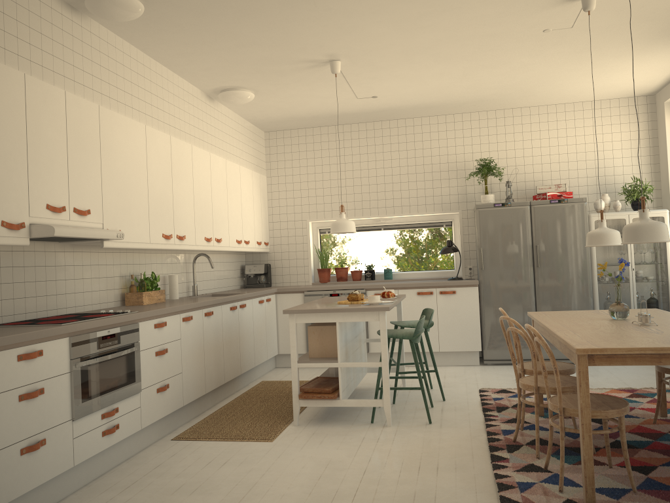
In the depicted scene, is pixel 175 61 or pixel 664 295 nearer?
pixel 175 61

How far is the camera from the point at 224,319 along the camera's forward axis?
5233 mm

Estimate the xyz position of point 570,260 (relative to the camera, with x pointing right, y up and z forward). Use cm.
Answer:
(249, -14, 613)

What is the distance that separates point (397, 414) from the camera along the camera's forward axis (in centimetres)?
449

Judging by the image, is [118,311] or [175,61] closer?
[118,311]

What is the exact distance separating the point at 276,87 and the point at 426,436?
3.46 metres

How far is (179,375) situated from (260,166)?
346 cm

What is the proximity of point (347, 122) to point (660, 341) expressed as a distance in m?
5.01

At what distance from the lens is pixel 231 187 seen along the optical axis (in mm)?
6180

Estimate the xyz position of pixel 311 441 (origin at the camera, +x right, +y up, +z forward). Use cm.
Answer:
(-16, -131, 391)

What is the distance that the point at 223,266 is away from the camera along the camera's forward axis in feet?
22.0

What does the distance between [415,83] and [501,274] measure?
2236 mm

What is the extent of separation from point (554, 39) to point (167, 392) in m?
4.04

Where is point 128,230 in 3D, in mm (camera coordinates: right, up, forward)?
(-1483, 117, 4168)

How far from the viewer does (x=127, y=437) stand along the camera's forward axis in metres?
3.73

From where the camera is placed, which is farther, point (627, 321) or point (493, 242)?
point (493, 242)

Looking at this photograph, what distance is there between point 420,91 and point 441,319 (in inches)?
96.1

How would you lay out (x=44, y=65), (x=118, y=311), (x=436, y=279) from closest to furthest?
(x=44, y=65) < (x=118, y=311) < (x=436, y=279)

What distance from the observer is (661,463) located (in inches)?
125

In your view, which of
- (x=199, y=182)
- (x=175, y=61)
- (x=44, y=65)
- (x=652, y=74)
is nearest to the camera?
(x=44, y=65)

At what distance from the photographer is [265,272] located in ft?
23.5

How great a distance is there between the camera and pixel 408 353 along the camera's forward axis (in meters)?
6.48

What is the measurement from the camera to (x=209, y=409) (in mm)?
4931
